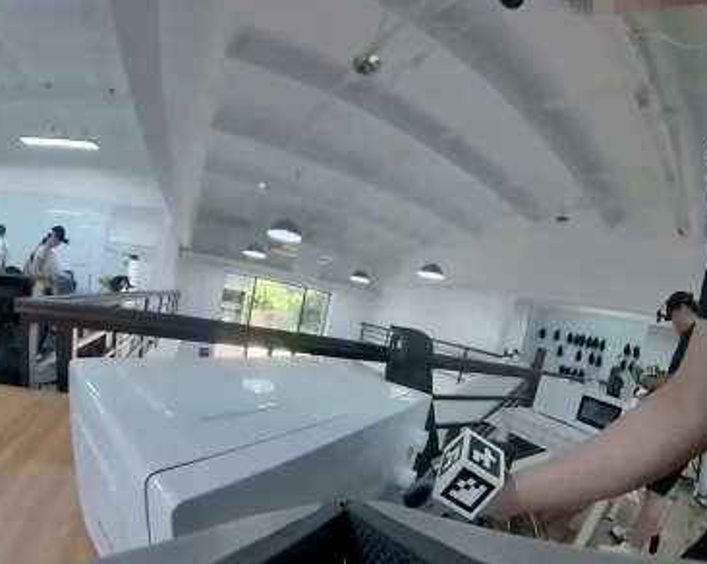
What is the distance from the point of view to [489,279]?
17.707ft

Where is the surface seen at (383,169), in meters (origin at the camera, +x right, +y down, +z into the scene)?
(0.454, -1.744, 4.518)

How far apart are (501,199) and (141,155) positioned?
18.718 ft

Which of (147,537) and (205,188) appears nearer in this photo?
(147,537)

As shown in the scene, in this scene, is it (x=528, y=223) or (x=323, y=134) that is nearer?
(x=323, y=134)

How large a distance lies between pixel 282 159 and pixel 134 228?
8.960 feet

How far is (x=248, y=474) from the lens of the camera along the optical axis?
14.2cm

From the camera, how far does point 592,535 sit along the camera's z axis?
951 millimetres

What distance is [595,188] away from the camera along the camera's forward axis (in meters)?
3.468

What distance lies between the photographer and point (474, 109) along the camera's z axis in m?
3.073

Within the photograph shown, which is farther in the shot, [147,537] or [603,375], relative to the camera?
[603,375]

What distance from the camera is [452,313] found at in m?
5.566

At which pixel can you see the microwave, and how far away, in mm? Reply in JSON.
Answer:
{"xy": [234, 427], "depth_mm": 202}

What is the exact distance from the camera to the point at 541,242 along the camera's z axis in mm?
4922

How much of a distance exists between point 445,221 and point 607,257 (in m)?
2.898

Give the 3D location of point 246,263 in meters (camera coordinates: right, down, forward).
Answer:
(-2.026, -0.397, 5.456)

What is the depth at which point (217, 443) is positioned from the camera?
172 millimetres

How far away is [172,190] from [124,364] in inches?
128.65
